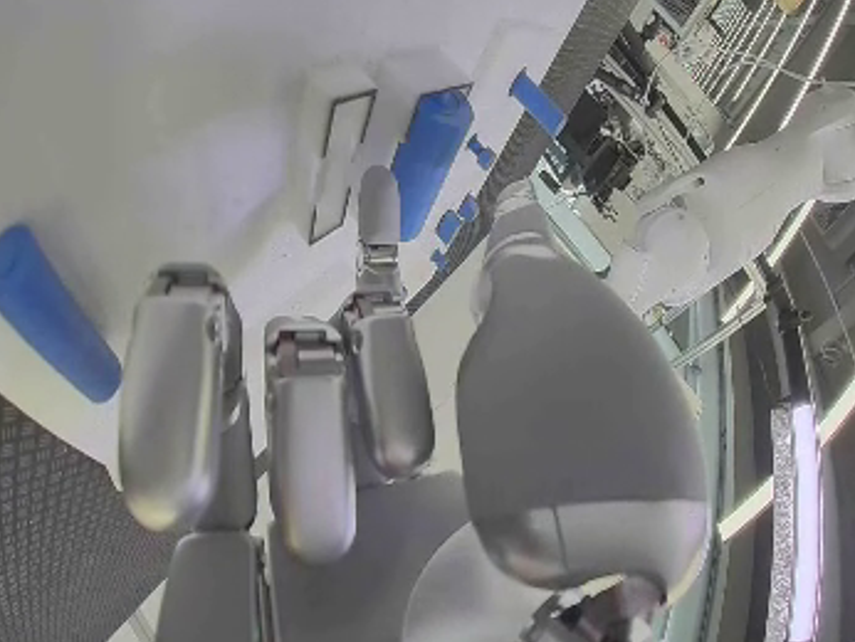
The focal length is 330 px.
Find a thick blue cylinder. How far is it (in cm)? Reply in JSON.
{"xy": [438, 127], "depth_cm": 12.2}
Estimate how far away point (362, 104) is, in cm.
10.1
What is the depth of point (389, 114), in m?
0.115
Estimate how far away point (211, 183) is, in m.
0.085
